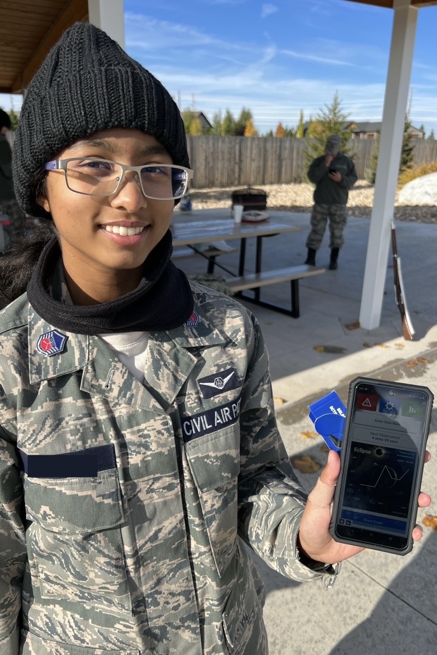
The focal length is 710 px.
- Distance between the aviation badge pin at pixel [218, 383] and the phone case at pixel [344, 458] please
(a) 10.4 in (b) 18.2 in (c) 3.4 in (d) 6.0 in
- d
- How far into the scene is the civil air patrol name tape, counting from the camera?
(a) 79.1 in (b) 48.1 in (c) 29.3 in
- c
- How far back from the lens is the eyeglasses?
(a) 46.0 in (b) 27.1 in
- b
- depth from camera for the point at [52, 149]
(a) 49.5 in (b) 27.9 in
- b
